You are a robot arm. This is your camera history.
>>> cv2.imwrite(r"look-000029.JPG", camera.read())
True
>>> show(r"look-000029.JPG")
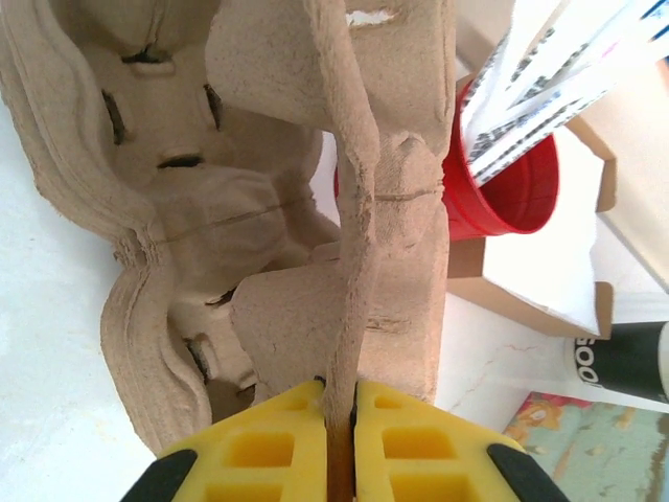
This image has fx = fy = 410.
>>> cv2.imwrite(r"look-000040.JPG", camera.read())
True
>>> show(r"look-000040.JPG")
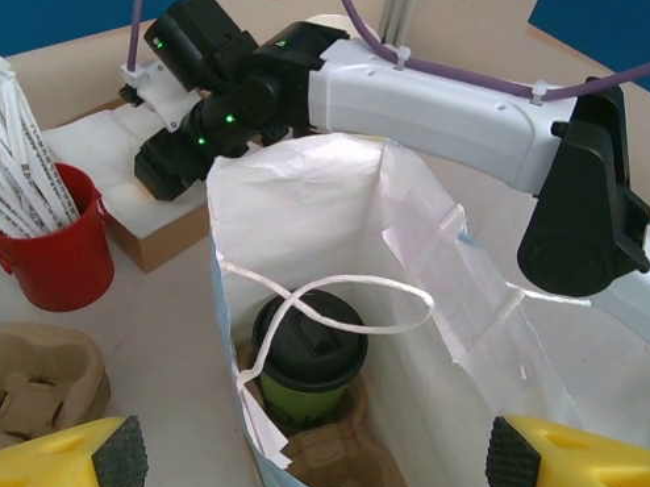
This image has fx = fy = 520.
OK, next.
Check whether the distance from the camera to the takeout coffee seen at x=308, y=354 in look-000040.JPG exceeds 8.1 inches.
yes
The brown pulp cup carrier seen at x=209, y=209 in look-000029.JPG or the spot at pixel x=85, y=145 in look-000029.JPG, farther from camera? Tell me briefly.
The brown pulp cup carrier seen at x=209, y=209 in look-000029.JPG is the farther one.
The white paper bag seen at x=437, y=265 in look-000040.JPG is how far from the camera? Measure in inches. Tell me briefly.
It's 12.0 inches away.
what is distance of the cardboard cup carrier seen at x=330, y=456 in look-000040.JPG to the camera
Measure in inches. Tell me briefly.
About 16.3 inches from the camera.
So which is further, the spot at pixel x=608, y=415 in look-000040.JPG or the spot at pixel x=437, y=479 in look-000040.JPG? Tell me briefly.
The spot at pixel x=608, y=415 in look-000040.JPG is the farther one.
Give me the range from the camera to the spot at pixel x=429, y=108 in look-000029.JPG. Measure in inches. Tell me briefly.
3.8 inches from the camera.
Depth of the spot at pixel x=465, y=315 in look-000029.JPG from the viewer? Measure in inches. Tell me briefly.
The spot at pixel x=465, y=315 in look-000029.JPG sits about 14.5 inches away.
